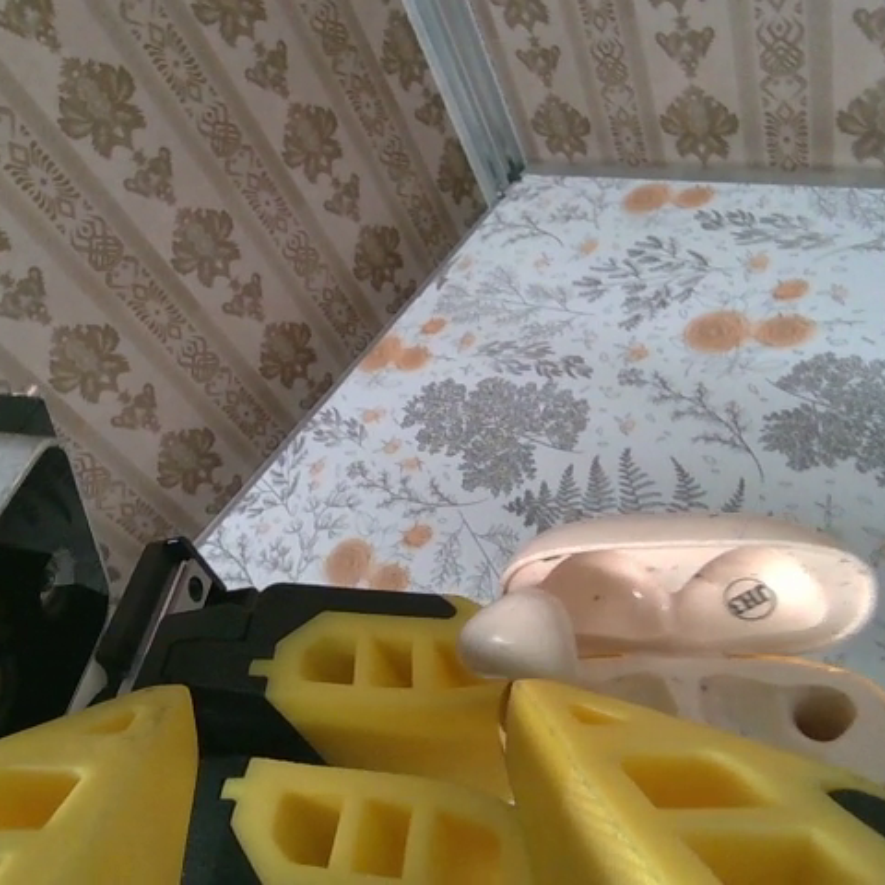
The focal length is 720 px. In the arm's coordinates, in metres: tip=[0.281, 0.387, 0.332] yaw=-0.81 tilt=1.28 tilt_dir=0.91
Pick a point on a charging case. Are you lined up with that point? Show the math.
Charging case: pixel (675, 613)
Where the gripper would land if it went straight down: (435, 785)
Offset right in the picture ≈ 0.041 m
Offset up in the picture ≈ 0.019 m
Picture right, in the arm's axes = (cos(yaw), sin(yaw)) = (cos(-0.81), sin(-0.81)) = (0.689, -0.724)
Picture up, in the arm's axes = (-sin(yaw), cos(yaw)) = (0.724, 0.689)
Move = offset right × picture right + offset up × picture up = 0.041 × (0.689, -0.724) + 0.019 × (0.724, 0.689) = (0.042, -0.017) m
Goal = tip + move = (0.281, 0.387) + (0.042, -0.017) = (0.323, 0.370) m
Length of the move = √(0.042² + (-0.017)²) = 0.045 m
Lined up (within 0.02 m)? 0.045 ≥ 0.02, so no
